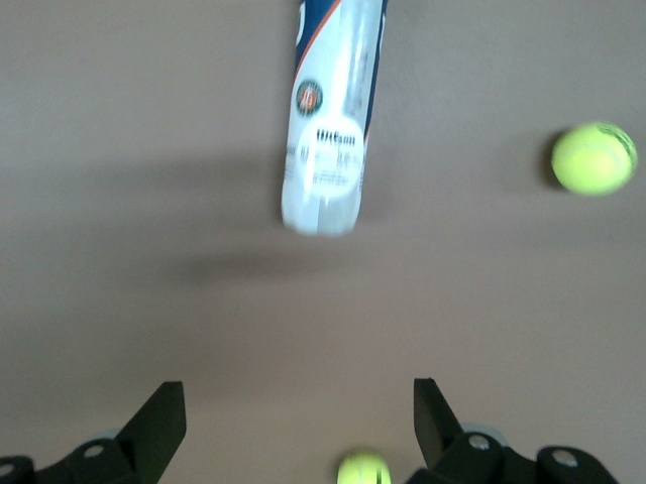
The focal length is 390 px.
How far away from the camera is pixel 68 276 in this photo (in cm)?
42.5

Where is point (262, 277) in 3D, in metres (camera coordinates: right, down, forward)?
(-0.069, 0.038, 0.432)

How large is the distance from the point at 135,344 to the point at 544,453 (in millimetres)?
452

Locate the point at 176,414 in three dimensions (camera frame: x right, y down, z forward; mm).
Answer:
(-54, 63, 141)

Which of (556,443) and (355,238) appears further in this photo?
(556,443)

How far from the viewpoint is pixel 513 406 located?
0.491 metres

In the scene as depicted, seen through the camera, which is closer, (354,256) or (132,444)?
(132,444)

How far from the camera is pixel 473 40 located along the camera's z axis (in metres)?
0.369

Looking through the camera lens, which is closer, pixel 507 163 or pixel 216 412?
pixel 507 163

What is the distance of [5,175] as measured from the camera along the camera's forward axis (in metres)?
0.392

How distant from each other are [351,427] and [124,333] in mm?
298

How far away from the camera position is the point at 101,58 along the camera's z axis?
1.196 feet

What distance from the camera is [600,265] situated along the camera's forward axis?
440 mm

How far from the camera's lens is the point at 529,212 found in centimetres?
41.9

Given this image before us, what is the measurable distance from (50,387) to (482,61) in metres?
0.601

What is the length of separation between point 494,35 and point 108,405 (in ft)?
1.939

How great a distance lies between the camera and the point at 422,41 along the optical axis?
369mm

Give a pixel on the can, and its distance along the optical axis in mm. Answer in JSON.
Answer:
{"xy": [333, 131], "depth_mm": 325}
